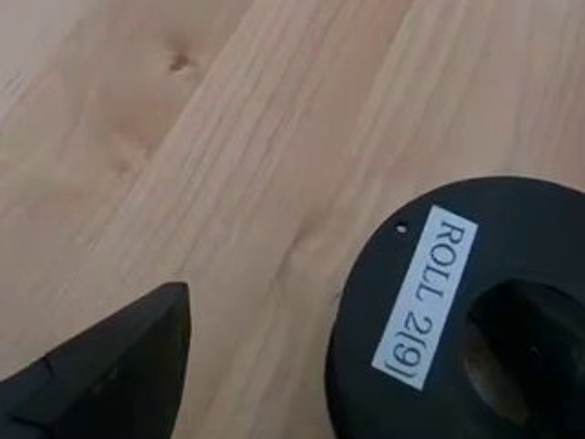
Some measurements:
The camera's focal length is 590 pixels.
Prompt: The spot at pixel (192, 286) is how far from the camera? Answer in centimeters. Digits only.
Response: 14.4

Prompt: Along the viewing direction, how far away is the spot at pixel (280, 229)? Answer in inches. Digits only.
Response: 5.9

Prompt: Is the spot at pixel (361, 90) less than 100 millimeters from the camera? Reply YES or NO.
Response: NO

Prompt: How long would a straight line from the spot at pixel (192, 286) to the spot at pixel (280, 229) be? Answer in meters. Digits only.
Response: 0.026

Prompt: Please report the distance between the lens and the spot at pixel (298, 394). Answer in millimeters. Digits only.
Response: 133

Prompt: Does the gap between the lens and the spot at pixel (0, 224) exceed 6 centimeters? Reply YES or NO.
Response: YES

